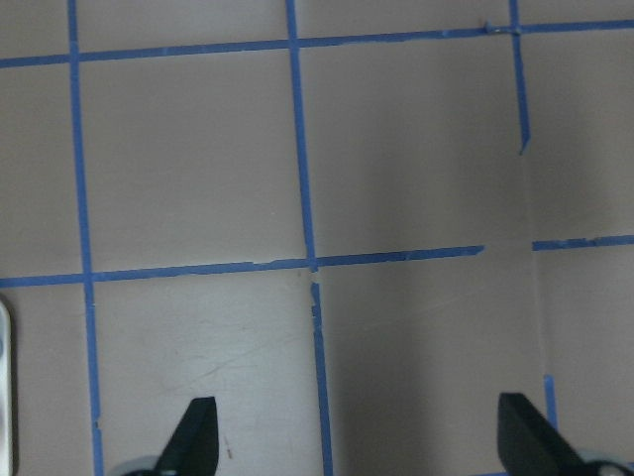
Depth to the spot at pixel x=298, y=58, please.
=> Around 49.6 centimetres
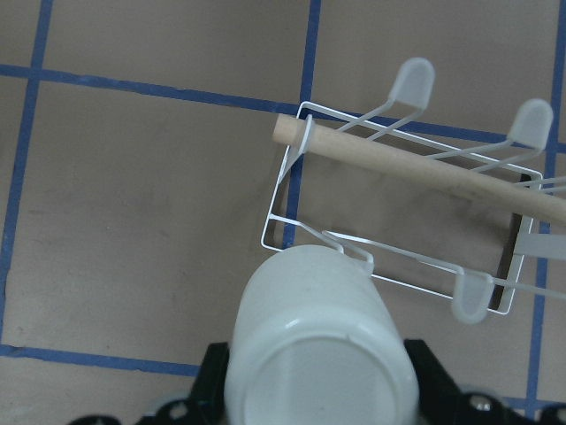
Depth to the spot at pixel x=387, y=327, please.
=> Around 13.5 centimetres
